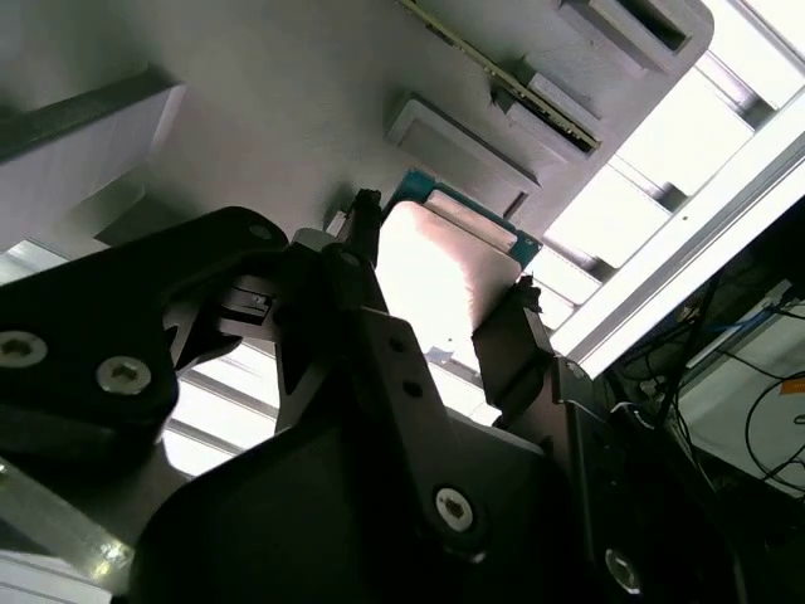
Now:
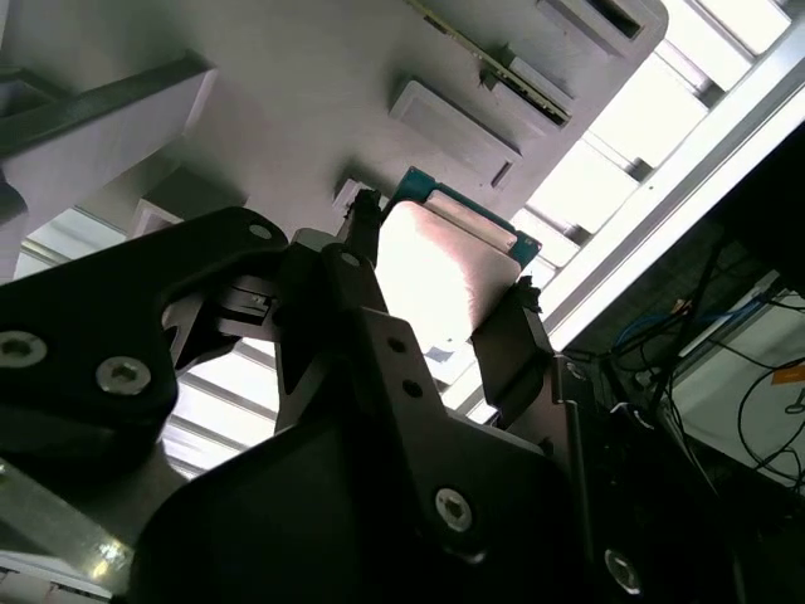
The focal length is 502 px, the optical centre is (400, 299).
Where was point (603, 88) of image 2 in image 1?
[634, 107]
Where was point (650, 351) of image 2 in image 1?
[656, 360]
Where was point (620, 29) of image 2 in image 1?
[662, 40]
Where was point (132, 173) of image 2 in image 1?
[92, 201]
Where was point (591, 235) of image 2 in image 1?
[615, 270]
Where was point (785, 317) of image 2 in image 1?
[793, 327]
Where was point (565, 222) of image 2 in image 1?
[584, 253]
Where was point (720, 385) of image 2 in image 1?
[727, 395]
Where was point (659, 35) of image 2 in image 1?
[704, 47]
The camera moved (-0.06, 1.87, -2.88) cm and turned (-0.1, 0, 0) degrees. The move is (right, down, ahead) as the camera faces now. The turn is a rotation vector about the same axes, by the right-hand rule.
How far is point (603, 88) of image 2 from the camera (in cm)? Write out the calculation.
Same point in image 1: (634, 107)
Lens distortion: small
Without the rotation = (634, 107) rotated by (0.1, 0, 0) degrees = (634, 106)
Shift in x = 634 - 603 = 31 px
Pixels from centre = 634 - 400 = 234 px
Depth = (focal length * move right - pixels from centre * move ahead) / shift = (502 * (-0.06) - 234 * (-2.88)) / 31 = (-30.12 - (-673.92)) / 31 = 643.8 / 31 = 20.8 cm
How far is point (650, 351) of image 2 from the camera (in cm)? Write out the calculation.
Same point in image 1: (656, 360)
Lens distortion: small
Without the rotation = (656, 360) rotated by (0.1, 0, 0) degrees = (656, 359)
Shift in y = 359 - 351 = 8 px, too small to triangulate
Depth by eye ~ 126.7 cm
